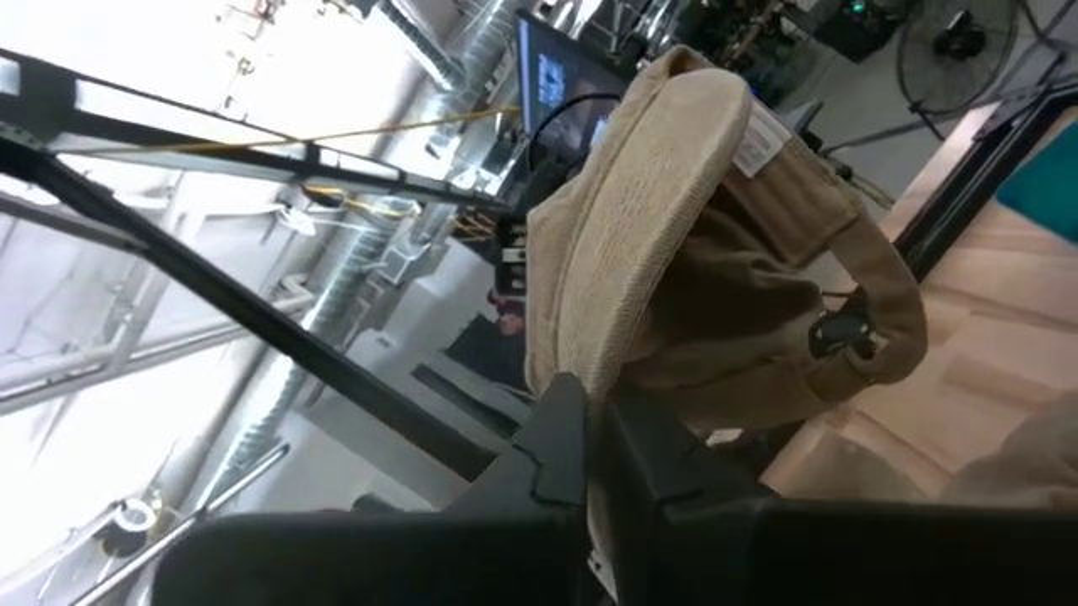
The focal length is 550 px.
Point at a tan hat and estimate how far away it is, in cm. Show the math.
Pixel: (686, 345)
Edge pixels: (579, 175), (816, 412)
Apparent size = √((816 - 579)² + (412 - 175)²) = 335 px
True size ≈ 8.4 cm
Depth = focal length · true size / apparent size = 550 · 8.4 / 335 = 13.8 cm
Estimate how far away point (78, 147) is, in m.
1.346
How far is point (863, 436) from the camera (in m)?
0.556
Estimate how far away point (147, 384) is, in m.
3.494
